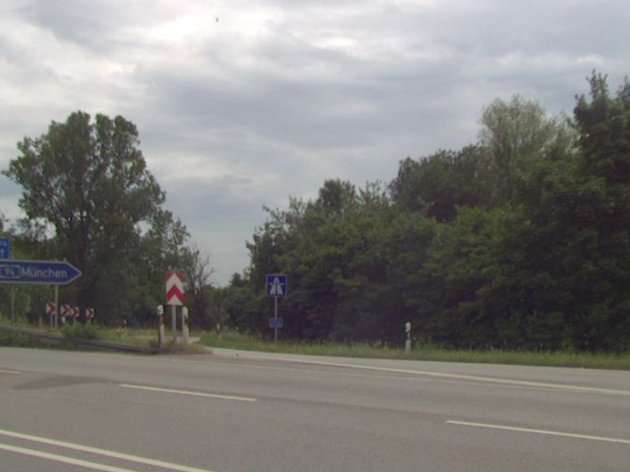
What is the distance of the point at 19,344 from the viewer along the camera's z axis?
72.6 ft

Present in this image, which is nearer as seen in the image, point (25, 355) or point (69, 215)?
point (25, 355)

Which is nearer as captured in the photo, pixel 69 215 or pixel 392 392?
pixel 392 392

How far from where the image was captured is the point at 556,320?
2842 cm

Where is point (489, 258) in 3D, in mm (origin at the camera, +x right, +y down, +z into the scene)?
(6645, 879, 32727)

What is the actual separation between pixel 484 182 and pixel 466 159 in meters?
6.75

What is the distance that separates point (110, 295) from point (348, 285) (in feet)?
108

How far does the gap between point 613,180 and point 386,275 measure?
9.69 m

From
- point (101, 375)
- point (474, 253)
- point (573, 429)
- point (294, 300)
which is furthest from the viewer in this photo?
point (294, 300)

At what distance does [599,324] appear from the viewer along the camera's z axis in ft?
93.2

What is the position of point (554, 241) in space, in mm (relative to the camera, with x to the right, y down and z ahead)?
(8245, 201, 29780)

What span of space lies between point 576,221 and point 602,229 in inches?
62.9

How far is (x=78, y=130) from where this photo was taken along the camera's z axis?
66.8 m

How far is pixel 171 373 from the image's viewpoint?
1525 centimetres

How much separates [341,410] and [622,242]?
21317mm

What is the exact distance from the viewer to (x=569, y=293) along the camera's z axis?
28736mm

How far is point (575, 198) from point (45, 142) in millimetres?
49148

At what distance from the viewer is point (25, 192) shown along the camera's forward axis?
6715cm

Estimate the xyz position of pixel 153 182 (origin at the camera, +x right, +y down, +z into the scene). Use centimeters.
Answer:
(-1415, -454, 7397)

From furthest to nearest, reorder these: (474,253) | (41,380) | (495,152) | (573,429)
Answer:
(495,152) > (474,253) > (41,380) > (573,429)

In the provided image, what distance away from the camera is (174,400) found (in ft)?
37.6

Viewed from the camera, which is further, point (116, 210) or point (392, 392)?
point (116, 210)

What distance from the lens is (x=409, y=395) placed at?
11.7 m
